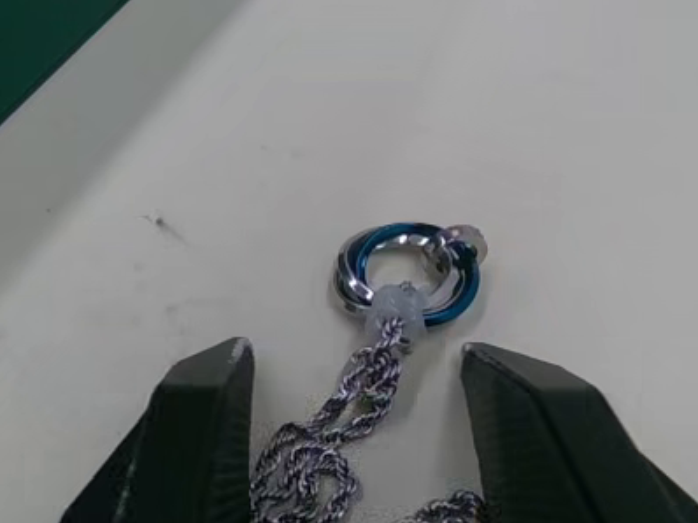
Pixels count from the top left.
<question>Where along the depth axis is pixel x=511, y=364, counting from the camera? No need to be exact.</question>
<answer>4 in</answer>
<question>Let me know the depth of pixel x=405, y=332.
Options: 7 in | 4 in</question>
<answer>4 in</answer>
<question>What's the camera's distance to pixel x=479, y=394?
Options: 12 in | 22 in | 7 in | 4 in</question>
<answer>4 in</answer>
<question>Calculate the distance from pixel x=511, y=364 to pixel x=163, y=299.
Options: 10 in | 2 in | 5 in | 1 in</question>
<answer>2 in</answer>
<question>depth of pixel x=428, y=190
Options: 5 in | 10 in</question>
<answer>5 in</answer>
<question>checking depth order, pixel x=192, y=58 or pixel x=163, y=299 nearer the camera?
Options: pixel x=163, y=299 | pixel x=192, y=58</question>
<answer>pixel x=163, y=299</answer>
<question>distance pixel x=192, y=58 and pixel x=405, y=332
Options: 6 in | 1 in | 3 in | 2 in</question>
<answer>3 in</answer>
